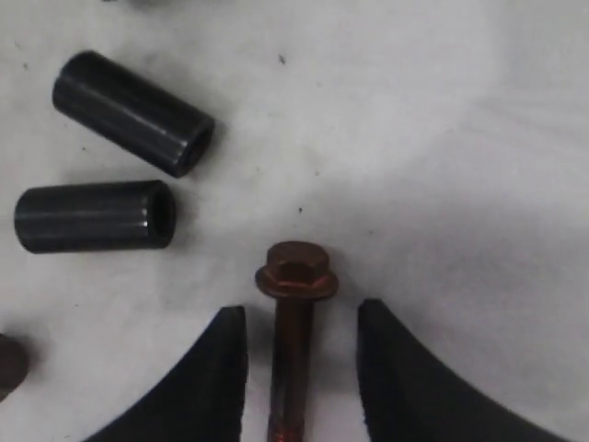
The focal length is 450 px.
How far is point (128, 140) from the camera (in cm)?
11.1
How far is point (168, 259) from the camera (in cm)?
12.8
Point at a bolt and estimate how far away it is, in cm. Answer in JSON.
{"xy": [297, 278], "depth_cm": 11.0}
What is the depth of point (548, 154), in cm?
11.7
